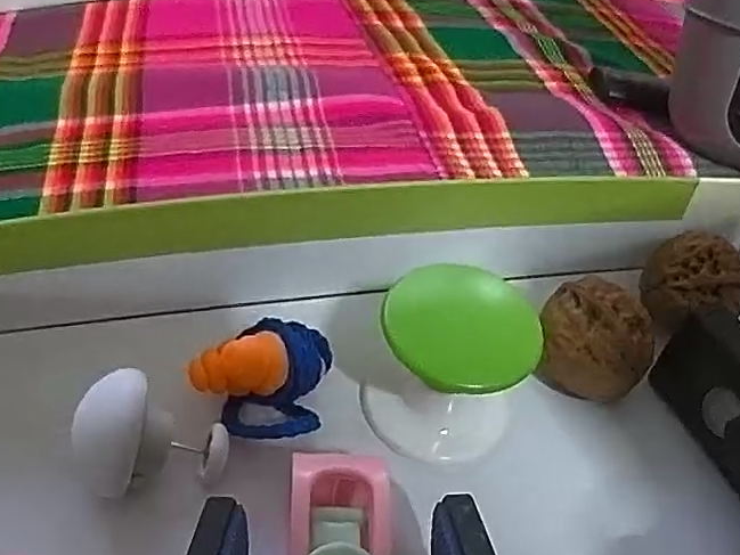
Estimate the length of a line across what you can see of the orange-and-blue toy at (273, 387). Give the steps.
Physical size ≈ 2.6 cm
Opposite edges: (241, 331), (300, 434)
Size in the image = √((300 - 241)² + (434 - 331)²) = 119 px
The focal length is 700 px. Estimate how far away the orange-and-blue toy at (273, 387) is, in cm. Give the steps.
Distance from the camera = focal length · physical size / size in the image = 700 · 2.6 / 119 = 15.3 cm
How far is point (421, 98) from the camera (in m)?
0.251
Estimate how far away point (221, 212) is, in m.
0.154
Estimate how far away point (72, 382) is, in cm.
15.7
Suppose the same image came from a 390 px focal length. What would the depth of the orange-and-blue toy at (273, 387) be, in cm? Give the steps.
Distance from the camera = focal length · physical size / size in the image = 390 · 2.6 / 119 = 8.5 cm
